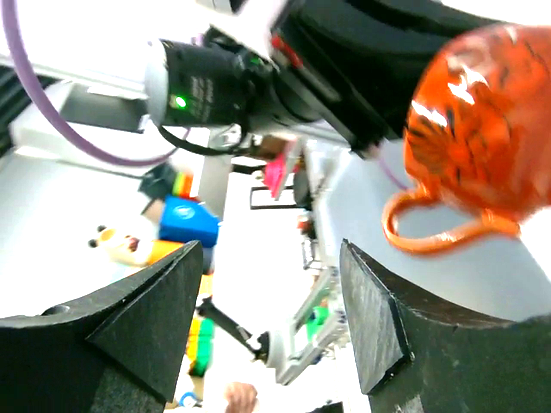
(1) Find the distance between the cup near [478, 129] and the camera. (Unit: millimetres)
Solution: 117 mm from the camera.
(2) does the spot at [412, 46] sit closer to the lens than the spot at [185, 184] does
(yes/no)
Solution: Yes.
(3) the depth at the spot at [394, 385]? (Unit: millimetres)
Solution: About 73 mm.
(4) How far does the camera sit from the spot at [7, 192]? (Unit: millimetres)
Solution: 2981 mm.
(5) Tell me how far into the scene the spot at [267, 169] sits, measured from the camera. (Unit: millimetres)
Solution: About 1639 mm.
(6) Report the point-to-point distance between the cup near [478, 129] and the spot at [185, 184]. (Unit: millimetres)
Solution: They're about 3215 mm apart.
